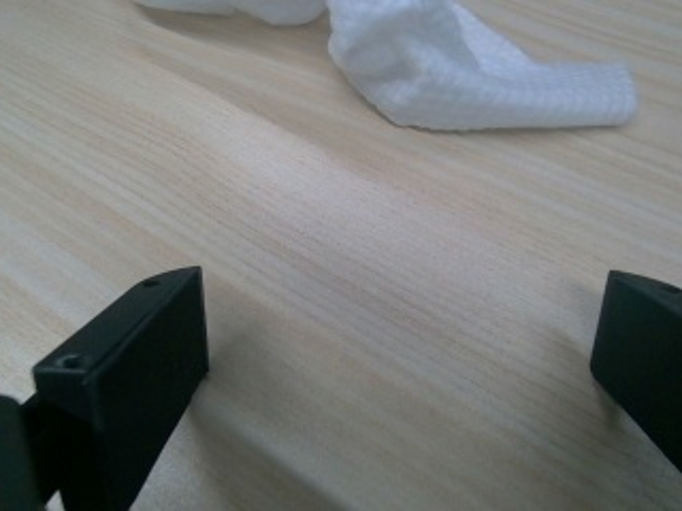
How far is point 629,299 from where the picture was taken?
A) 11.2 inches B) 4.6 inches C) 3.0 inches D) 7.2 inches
C
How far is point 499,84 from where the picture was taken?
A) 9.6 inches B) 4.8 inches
B
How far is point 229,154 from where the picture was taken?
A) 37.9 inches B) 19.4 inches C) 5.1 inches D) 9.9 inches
C
